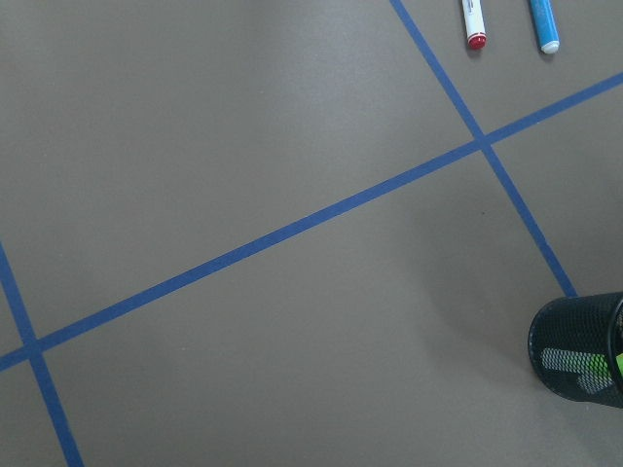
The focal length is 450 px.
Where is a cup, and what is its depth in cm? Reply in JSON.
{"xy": [579, 345], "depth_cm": 30.7}
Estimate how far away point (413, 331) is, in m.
0.363
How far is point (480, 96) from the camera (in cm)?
41.3
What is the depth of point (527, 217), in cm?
39.1
